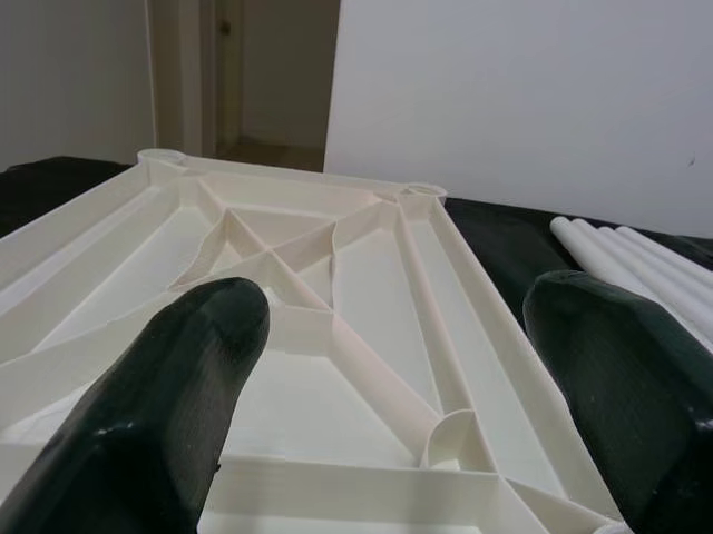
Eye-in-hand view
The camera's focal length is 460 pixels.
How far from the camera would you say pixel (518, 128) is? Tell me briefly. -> The camera is separated from pixel (518, 128) by 65.1 cm.
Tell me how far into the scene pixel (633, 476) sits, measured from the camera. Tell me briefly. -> From the lens, pixel (633, 476) is about 6.7 cm away.
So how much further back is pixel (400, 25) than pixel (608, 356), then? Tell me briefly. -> Pixel (400, 25) sits deeper in the scene than pixel (608, 356), by 51.9 cm.
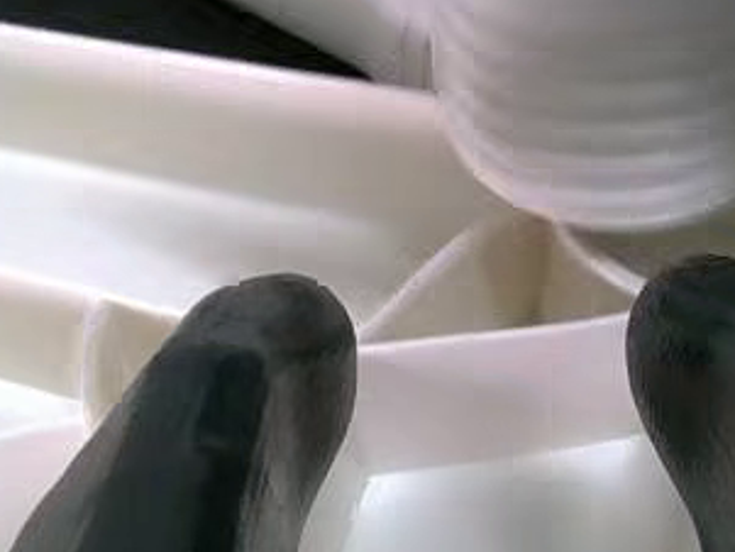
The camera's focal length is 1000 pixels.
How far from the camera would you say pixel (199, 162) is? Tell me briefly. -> The camera is separated from pixel (199, 162) by 18.5 cm.
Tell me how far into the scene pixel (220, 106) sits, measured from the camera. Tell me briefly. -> From the lens, pixel (220, 106) is about 17.8 cm away.
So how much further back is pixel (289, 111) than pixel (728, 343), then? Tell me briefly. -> Pixel (289, 111) sits deeper in the scene than pixel (728, 343), by 9.4 cm.
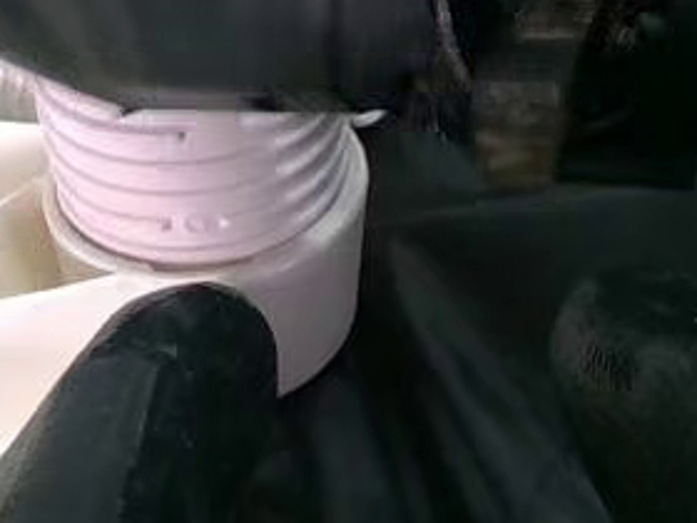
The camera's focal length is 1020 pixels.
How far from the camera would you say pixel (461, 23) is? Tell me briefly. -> The camera is separated from pixel (461, 23) by 10.3 cm.
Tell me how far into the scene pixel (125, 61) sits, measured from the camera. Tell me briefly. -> From the lens, pixel (125, 61) is about 11.7 cm away.
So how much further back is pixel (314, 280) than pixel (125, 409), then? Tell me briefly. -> Pixel (314, 280) sits deeper in the scene than pixel (125, 409), by 9.8 cm.
